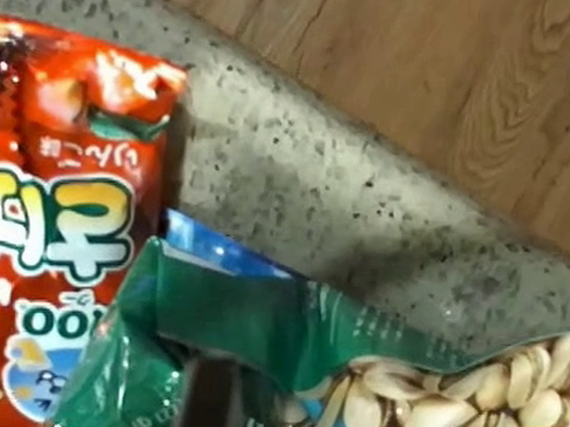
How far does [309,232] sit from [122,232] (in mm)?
57

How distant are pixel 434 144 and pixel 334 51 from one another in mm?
153

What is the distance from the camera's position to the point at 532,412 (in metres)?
0.274

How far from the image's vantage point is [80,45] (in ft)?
0.993

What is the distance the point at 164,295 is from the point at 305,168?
0.223 feet

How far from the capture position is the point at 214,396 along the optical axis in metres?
0.141

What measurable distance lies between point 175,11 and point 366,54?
2.752 ft

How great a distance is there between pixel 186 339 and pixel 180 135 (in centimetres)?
7.4

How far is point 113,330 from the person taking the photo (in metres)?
0.268

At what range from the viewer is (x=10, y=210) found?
30.0cm

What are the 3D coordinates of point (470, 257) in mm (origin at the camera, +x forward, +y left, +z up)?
(314, -58, -14)

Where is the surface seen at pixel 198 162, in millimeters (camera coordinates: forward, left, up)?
(316, 27, 15)

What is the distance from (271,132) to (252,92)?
13 mm

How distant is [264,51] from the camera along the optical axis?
1.129 meters

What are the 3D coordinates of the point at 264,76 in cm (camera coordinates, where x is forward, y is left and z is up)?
(31.7, 0.6, 4.2)

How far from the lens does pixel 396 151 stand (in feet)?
1.060

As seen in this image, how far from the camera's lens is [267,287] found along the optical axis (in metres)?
0.288

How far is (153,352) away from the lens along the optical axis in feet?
0.863
